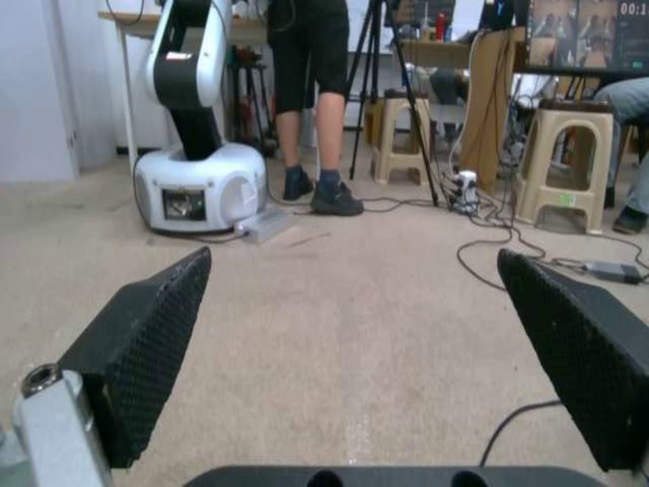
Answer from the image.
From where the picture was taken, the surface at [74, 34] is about 1.455 m away.
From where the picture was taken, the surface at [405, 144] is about 1.761 m away.
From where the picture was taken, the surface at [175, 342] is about 0.096 m away.
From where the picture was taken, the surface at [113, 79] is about 1.660 m away.
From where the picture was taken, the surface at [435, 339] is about 0.740 m away.
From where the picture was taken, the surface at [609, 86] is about 1.438 m away.
